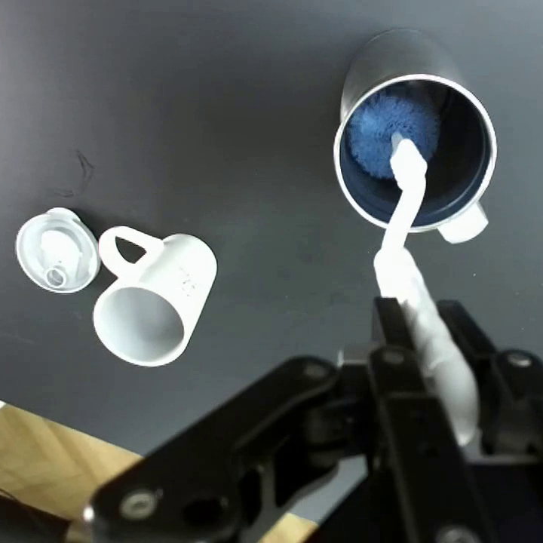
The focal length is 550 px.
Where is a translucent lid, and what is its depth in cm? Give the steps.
Position in the image: (56, 250)
Edges: (31, 219), (85, 286)
Size in the image = √((85 - 31)² + (286 - 219)²) = 86 px
Actual size ≈ 8.7 cm
Distance from the camera = focal length · actual size / size in the image = 550 · 8.7 / 86 = 55.6 cm
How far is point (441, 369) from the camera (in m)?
0.136
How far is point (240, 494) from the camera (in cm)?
9.0
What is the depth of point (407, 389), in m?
0.112
